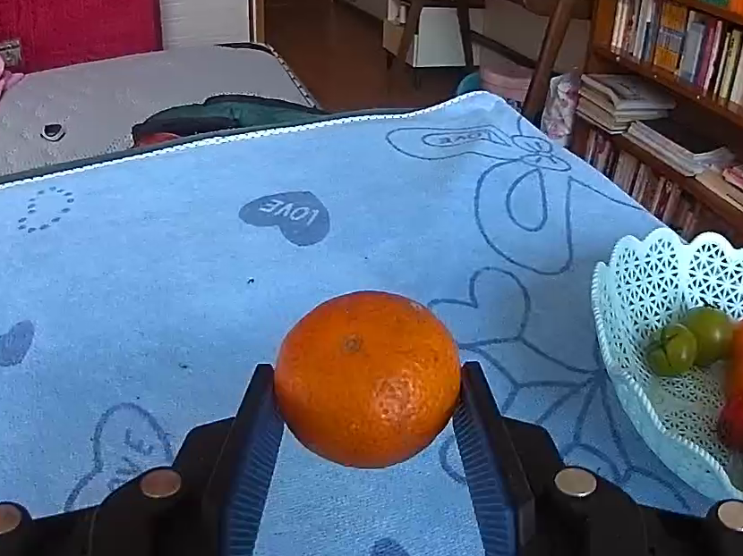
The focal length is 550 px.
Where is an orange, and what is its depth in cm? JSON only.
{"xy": [365, 372], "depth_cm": 10.3}
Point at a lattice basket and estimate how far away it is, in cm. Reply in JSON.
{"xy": [653, 279], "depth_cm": 30.2}
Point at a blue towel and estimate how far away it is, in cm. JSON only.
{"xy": [32, 343], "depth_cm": 28.0}
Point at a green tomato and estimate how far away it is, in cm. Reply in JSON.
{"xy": [674, 348], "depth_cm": 26.0}
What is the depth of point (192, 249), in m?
0.366
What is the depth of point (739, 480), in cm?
20.8
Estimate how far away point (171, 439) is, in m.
0.242
